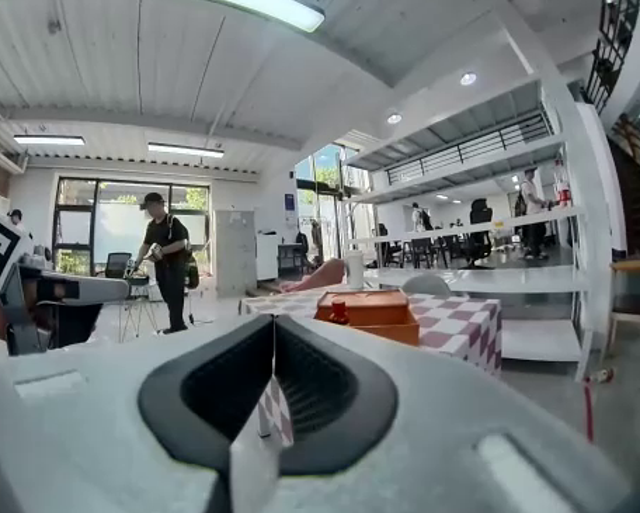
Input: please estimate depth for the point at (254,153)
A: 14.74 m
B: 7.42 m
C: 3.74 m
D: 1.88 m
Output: C: 3.74 m
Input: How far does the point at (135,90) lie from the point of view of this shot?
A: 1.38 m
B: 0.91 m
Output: A: 1.38 m
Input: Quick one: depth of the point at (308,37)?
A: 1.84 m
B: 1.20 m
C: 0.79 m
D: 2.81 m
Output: B: 1.20 m
